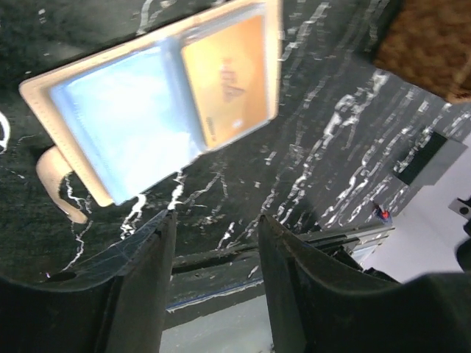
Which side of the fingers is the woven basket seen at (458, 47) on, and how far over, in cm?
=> Maybe 19.0cm right.
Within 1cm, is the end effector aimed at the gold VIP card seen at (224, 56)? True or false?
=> False
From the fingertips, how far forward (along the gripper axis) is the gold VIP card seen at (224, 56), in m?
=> 0.102m from the fingertips.
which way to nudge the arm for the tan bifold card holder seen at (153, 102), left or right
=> Left.
